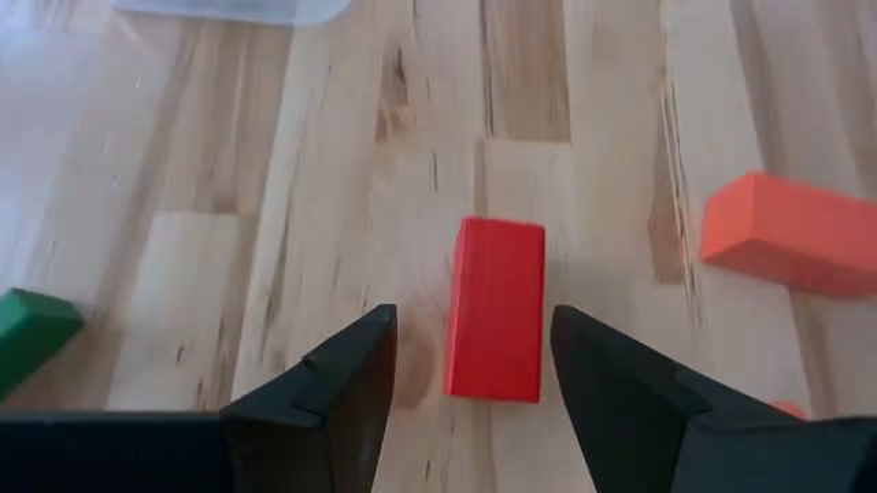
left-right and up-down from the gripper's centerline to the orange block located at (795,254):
right 11.6 centimeters, up 0.1 centimeters
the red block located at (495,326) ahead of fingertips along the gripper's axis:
2.8 centimeters
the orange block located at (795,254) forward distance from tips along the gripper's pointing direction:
5.1 centimeters
